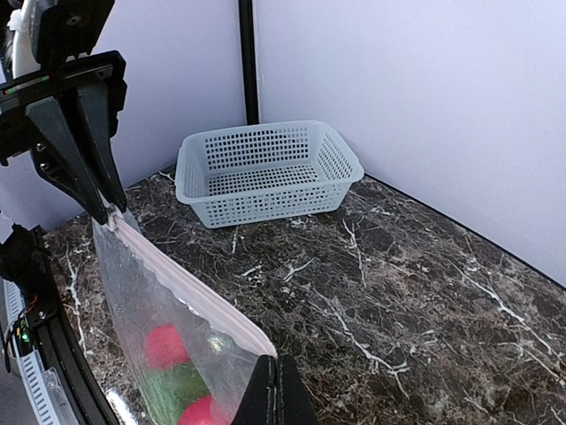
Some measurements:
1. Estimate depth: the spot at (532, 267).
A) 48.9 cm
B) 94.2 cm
A) 48.9 cm
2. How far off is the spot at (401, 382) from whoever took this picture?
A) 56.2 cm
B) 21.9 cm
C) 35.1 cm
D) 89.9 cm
C) 35.1 cm
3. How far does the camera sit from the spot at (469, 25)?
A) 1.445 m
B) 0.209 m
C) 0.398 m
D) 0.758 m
C) 0.398 m
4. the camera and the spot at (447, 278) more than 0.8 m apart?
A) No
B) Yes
A) No
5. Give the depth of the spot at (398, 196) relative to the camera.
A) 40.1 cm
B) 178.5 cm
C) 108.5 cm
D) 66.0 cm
D) 66.0 cm
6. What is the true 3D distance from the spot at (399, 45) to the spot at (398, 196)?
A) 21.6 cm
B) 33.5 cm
B) 33.5 cm
